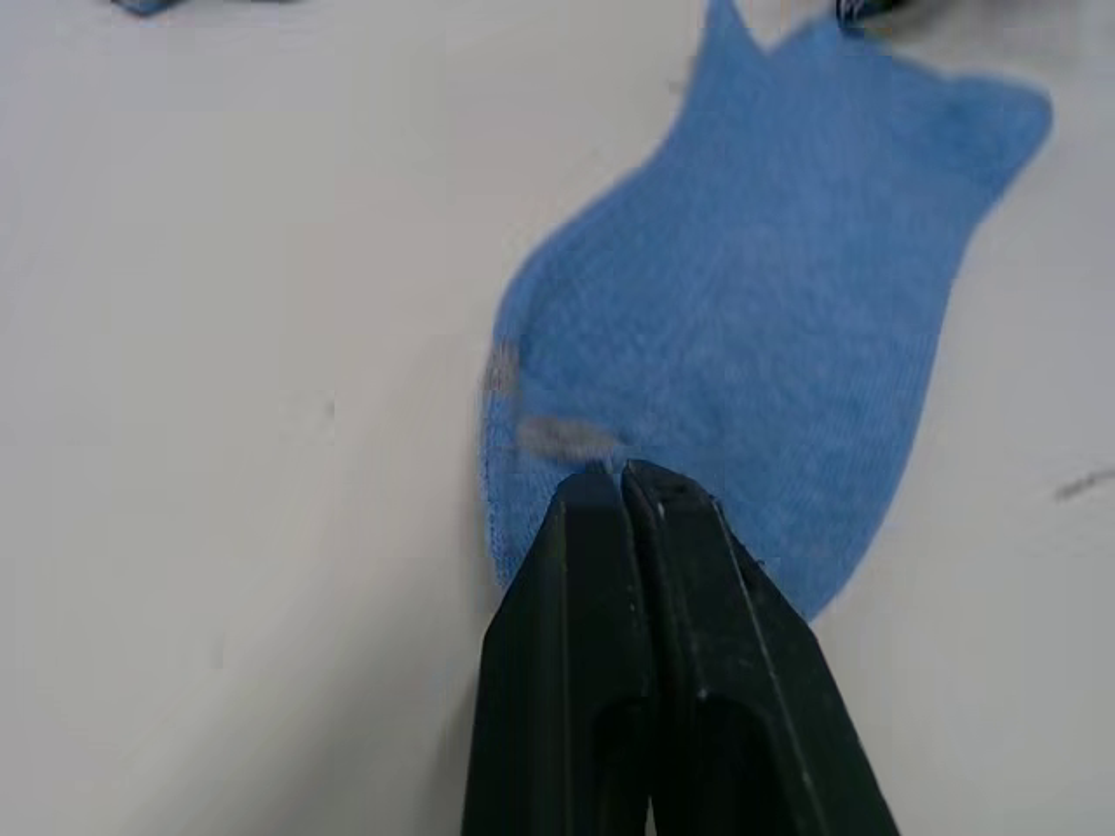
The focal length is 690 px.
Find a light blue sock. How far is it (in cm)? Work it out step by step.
Location: (729, 323)
Opposite edges: (546, 243), (923, 403)
Span in pixels = sqrt((923 - 546)^2 + (403 - 243)^2) = 410 px
True span ≈ 7.5 cm
Distance from the camera = focal length * true span / span in pixels = 690 * 7.5 / 410 = 12.6 cm
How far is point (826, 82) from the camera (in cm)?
17.5
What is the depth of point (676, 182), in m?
0.151
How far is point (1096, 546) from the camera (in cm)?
10.9
